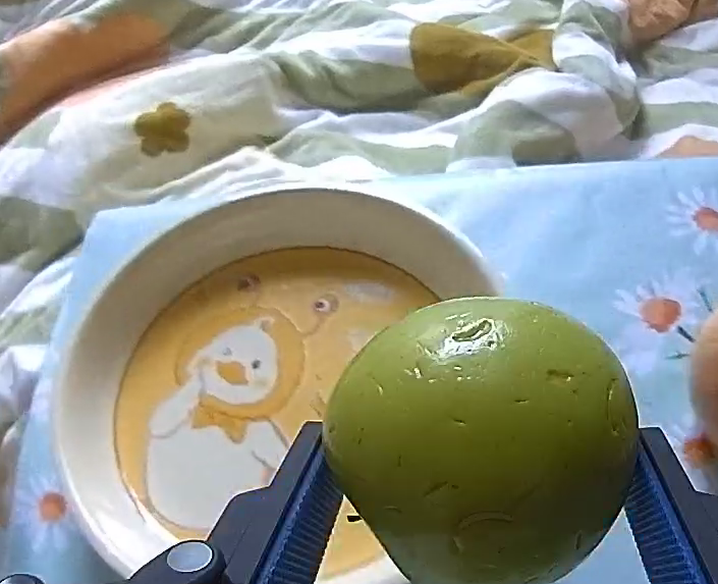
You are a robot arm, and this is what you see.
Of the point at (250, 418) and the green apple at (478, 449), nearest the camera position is the green apple at (478, 449).
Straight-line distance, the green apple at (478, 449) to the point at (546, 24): 811 mm.
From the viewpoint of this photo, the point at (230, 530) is 87 mm away.
